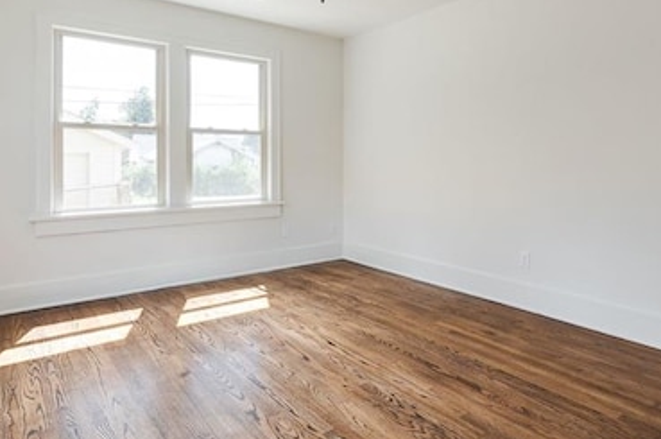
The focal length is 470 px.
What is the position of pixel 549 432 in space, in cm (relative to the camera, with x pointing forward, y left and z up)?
(209, -96, -91)

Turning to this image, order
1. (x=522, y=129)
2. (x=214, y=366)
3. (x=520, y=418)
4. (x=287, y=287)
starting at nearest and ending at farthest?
(x=520, y=418), (x=214, y=366), (x=522, y=129), (x=287, y=287)

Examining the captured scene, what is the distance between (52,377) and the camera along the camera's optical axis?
2879mm

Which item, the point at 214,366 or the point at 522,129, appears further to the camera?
the point at 522,129

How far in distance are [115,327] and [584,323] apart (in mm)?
3288

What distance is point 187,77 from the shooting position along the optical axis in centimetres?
456

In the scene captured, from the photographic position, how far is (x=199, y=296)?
4341 millimetres

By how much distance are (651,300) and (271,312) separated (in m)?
2.65

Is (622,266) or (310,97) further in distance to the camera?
(310,97)

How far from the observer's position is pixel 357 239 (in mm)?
5502

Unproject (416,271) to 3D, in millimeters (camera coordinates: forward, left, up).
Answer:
(4696, -868, -489)

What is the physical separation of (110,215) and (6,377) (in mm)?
1668

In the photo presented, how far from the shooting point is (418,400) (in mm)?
2417

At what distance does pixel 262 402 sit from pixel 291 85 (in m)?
3.54

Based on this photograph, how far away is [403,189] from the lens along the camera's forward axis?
4799mm

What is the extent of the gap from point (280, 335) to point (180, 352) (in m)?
0.61

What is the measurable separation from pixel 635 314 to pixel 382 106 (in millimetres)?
3058

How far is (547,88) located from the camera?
3.31 m

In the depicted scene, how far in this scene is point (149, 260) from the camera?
4564mm

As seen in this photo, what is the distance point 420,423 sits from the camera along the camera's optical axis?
2.21 meters

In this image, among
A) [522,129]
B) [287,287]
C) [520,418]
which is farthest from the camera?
[287,287]

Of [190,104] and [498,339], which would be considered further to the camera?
[190,104]

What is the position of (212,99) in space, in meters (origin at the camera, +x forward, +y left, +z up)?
(4.77, 1.15, 1.22)
